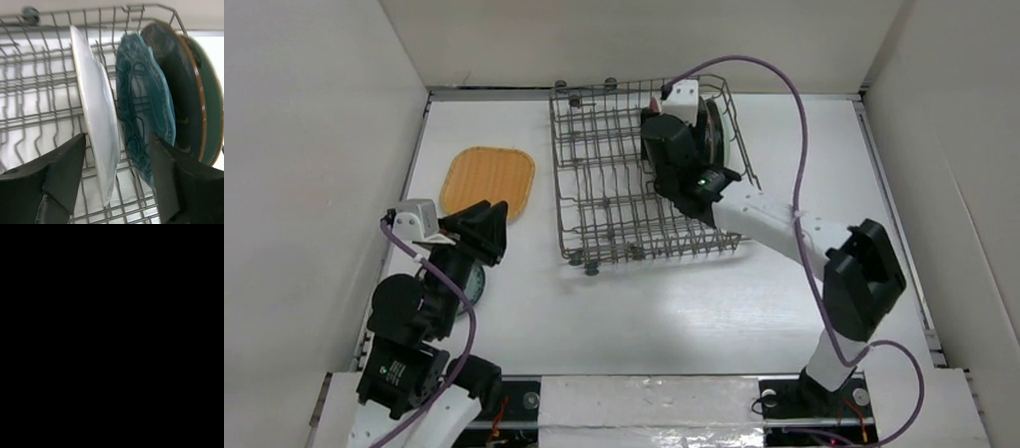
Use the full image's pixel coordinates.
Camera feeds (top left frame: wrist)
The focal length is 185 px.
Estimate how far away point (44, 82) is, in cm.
37.2
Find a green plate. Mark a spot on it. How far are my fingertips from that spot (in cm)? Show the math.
Where the fingertips would meet: at (117, 137), depth ≈ 14.9 cm
Green plate: at (211, 103), depth ≈ 17.3 cm
Forward = object depth − fingertip depth = 17.3 − 14.9 = 2.4 cm
Right of the fingertips ≈ 8.8 cm
Down from the fingertips ≈ -2.9 cm
Total distance = √(forward² + right² + down²) = √(2.4² + 8.8² + (-2.9)²) = 9.6 cm
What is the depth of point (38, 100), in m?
0.356
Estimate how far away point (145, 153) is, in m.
0.270
